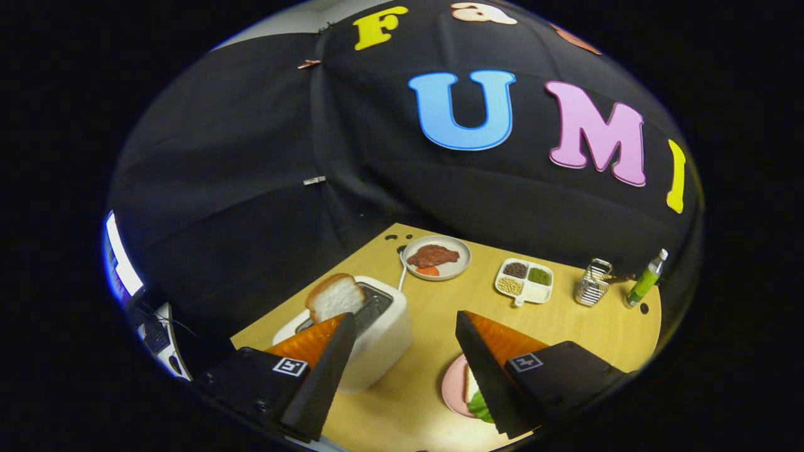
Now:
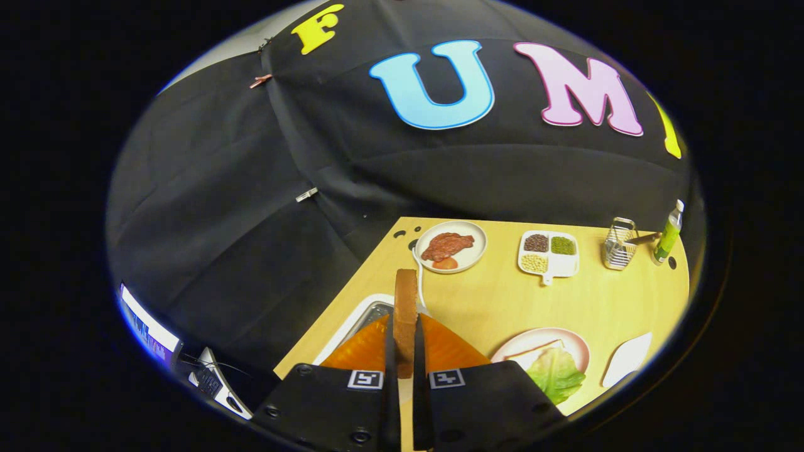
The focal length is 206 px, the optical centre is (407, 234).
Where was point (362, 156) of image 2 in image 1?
[377, 157]
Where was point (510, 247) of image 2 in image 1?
[491, 269]
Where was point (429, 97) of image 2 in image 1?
[454, 118]
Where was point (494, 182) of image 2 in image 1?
[489, 208]
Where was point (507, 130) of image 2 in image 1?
[513, 162]
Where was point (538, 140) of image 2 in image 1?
[539, 176]
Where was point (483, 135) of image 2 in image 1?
[491, 163]
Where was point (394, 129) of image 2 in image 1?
[414, 139]
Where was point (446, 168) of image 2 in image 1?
[450, 186]
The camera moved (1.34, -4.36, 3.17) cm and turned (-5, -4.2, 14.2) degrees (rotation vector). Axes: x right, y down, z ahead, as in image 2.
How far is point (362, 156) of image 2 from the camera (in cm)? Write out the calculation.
Same point in image 1: (377, 157)
Lens distortion: too large to triangulate
Depth ≈ 71.5 cm
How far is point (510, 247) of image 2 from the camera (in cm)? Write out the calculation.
Same point in image 1: (491, 269)
Lens distortion: too large to triangulate
Depth ≈ 52.7 cm
